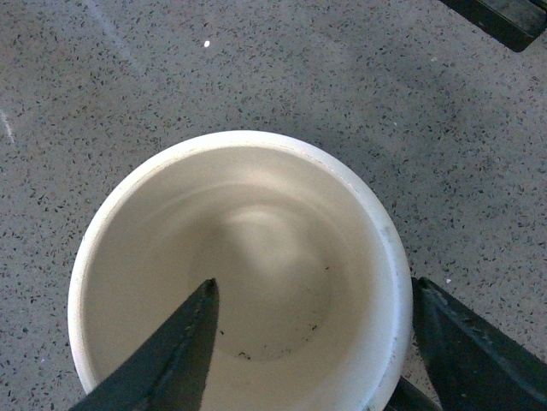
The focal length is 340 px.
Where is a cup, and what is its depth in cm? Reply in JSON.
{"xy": [256, 214], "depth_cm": 16.5}
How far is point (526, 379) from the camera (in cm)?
6.3
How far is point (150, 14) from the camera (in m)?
0.211
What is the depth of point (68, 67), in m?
0.206
